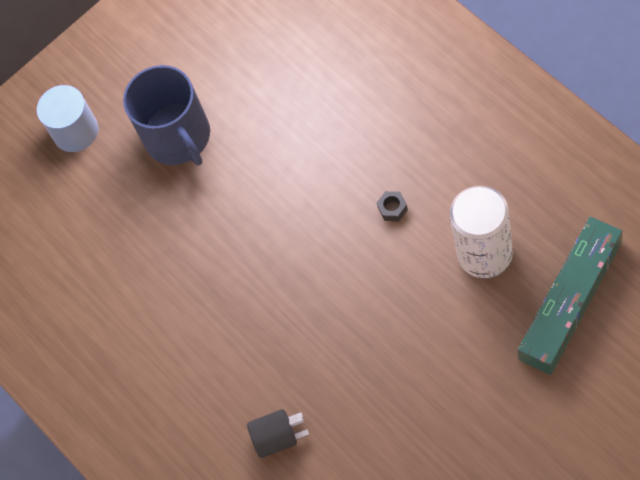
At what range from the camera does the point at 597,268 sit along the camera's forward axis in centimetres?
182.5

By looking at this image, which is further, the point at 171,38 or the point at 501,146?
the point at 171,38

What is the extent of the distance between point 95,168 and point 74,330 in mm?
219

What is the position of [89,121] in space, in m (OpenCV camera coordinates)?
(-0.291, -0.149, 2.006)

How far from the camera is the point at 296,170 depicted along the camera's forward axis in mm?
1975

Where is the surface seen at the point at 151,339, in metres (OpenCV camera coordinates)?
(-0.203, 0.120, 1.911)

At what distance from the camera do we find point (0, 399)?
280.1 centimetres

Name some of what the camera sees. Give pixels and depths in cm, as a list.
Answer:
- charger (275, 432): 179.7 cm
- mug (163, 105): 203.0 cm

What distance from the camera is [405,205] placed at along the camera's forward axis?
1914 mm

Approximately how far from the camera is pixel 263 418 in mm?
1810

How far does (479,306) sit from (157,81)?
0.49m

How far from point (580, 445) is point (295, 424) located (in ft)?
1.06

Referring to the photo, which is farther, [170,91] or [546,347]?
[170,91]

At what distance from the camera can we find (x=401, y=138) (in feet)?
6.47

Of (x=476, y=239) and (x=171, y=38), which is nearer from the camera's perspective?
(x=476, y=239)

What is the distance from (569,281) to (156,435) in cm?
51.2

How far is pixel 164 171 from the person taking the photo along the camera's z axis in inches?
78.83

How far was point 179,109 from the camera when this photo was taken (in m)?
2.03
